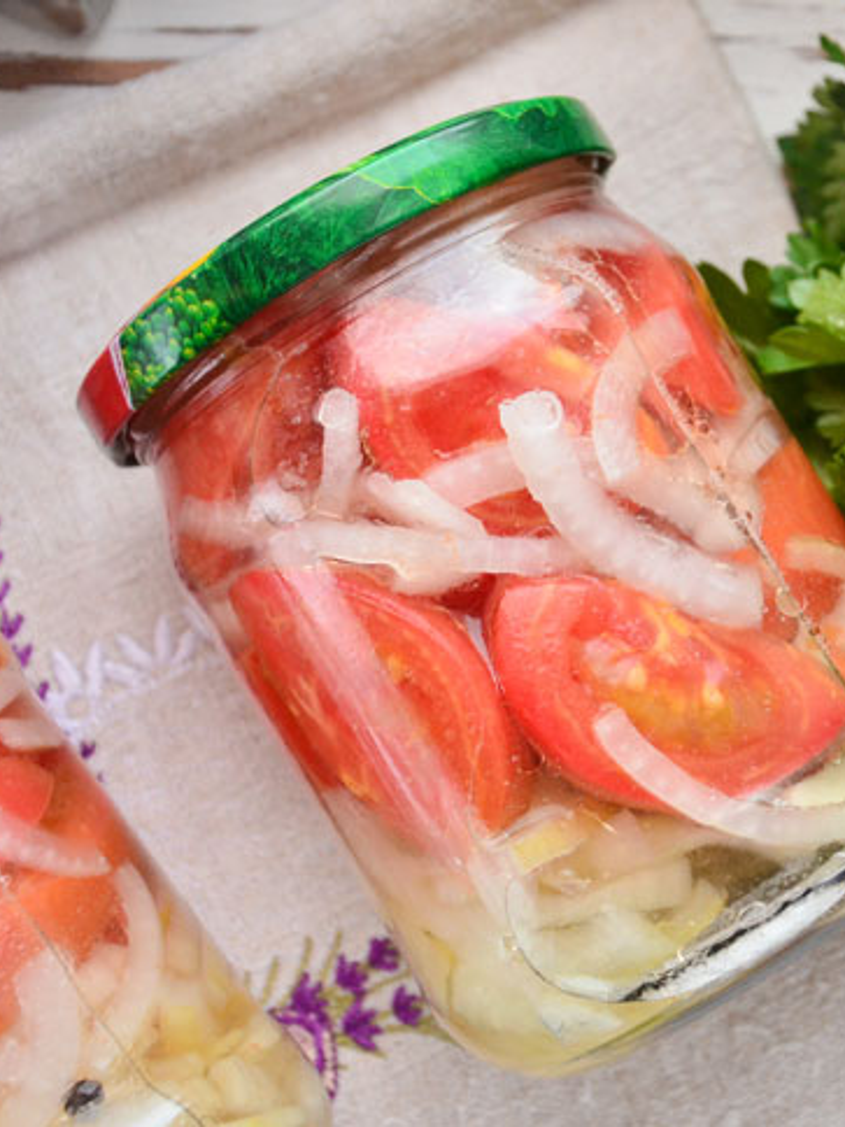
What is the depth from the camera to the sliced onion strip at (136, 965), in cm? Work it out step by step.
Edge pixels: (136, 870), (126, 1056)
Actual span across the line of sight ≈ 2.4 cm
Span in pixels = √((136 - 126)² + (1056 - 870)²) = 186 px
Focal length ≈ 3120 px
Distance from the camera = focal length × actual span / span in pixels = 3120 × 2.4 / 186 = 40.3 cm
